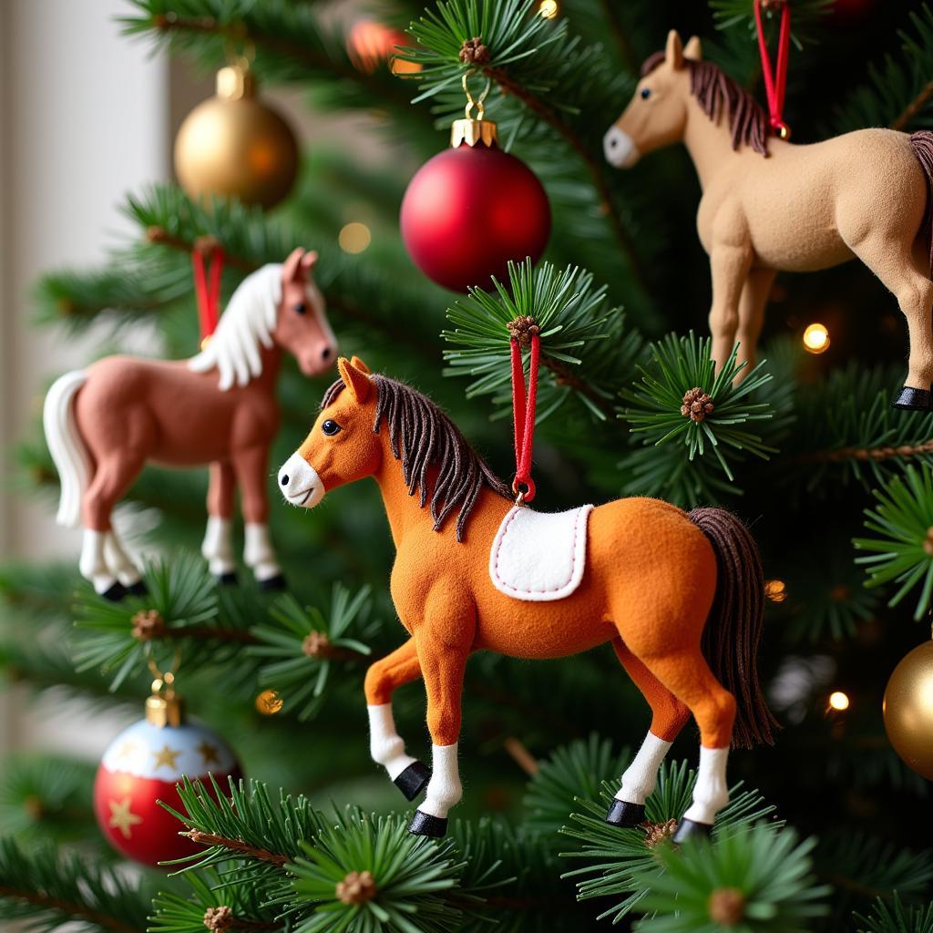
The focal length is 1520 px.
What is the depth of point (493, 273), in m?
0.489
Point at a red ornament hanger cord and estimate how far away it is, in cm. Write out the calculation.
Pixel: (525, 418)
Opposite edges: (520, 504), (532, 334)
Span in the image = √((532 - 520)² + (504 - 334)²) = 170 px
True span ≈ 5.0 cm
Depth = focal length × true span / span in the image = 1520 × 5.0 / 170 = 44.7 cm
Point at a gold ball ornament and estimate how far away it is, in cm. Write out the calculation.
Pixel: (236, 146)
Opposite edges: (218, 73), (253, 203)
Span in the image = √((253 - 218)² + (203 - 73)²) = 135 px
True span ≈ 5.4 cm
Depth = focal length × true span / span in the image = 1520 × 5.4 / 135 = 60.8 cm
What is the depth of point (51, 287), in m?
0.615
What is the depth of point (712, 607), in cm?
43.4
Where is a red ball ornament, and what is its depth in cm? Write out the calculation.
Pixel: (156, 780)
Opposite edges: (124, 855), (179, 702)
Span in the image = √((179 - 124)² + (855 - 702)²) = 163 px
True span ≈ 5.5 cm
Depth = focal length × true span / span in the image = 1520 × 5.5 / 163 = 51.3 cm
